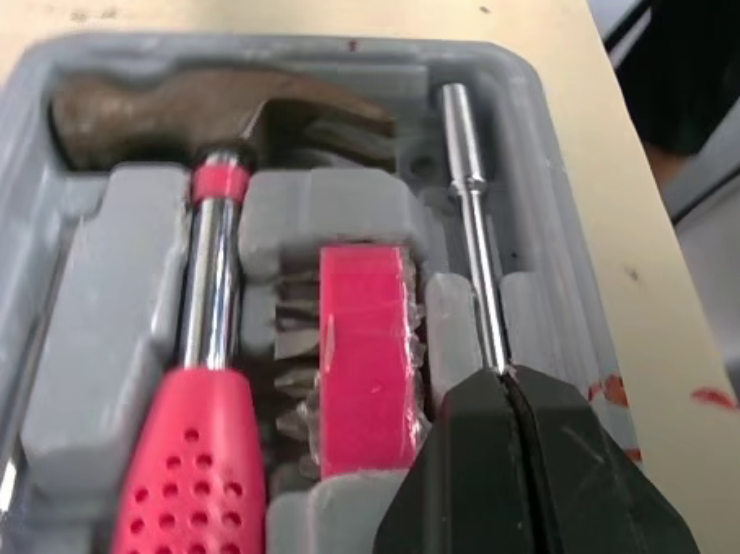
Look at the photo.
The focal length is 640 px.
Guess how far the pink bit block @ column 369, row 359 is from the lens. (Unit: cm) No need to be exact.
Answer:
Approximately 11 cm.
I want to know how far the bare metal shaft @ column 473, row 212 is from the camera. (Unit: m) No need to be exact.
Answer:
0.13 m from the camera.
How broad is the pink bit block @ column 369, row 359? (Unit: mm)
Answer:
Roughly 16 mm.
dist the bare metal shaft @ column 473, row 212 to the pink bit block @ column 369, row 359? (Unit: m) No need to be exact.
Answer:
Approximately 0.04 m.
